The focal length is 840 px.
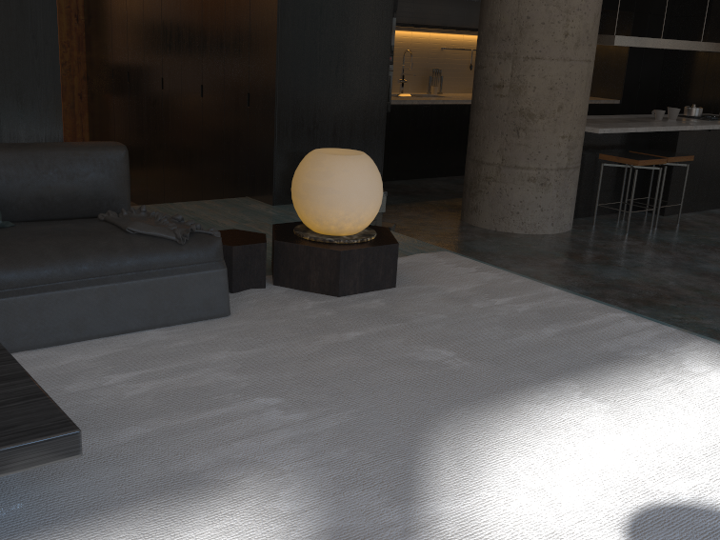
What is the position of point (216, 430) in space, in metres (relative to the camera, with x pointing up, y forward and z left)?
(-0.51, 2.64, 0.45)

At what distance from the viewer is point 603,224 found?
27.6 ft

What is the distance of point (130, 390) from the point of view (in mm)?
2893

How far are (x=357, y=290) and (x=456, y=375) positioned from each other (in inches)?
41.3

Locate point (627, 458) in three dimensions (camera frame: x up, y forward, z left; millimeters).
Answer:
(-590, 2616, -835)

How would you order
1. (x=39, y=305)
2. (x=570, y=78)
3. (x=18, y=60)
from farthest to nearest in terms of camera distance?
1. (x=570, y=78)
2. (x=18, y=60)
3. (x=39, y=305)

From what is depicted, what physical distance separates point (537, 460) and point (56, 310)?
1.87m

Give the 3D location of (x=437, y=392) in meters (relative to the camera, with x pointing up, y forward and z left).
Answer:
(-0.44, 3.02, -0.28)

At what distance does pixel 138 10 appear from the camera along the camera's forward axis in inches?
295

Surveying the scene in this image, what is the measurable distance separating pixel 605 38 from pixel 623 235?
1.91 m

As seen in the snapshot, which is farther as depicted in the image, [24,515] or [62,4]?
[62,4]

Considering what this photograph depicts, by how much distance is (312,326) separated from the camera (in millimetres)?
3642

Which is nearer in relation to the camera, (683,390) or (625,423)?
(625,423)

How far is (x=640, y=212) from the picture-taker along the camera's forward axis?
9.12m

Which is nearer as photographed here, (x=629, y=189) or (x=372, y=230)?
(x=372, y=230)

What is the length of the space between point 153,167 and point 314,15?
2.47 meters

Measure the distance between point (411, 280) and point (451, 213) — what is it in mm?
4163

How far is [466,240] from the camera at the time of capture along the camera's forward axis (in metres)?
7.39

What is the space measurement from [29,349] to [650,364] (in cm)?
245

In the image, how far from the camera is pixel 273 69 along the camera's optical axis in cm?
588

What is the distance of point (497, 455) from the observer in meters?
2.58

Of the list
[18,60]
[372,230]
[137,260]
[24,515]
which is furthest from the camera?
[18,60]

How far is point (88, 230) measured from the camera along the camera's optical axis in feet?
11.4
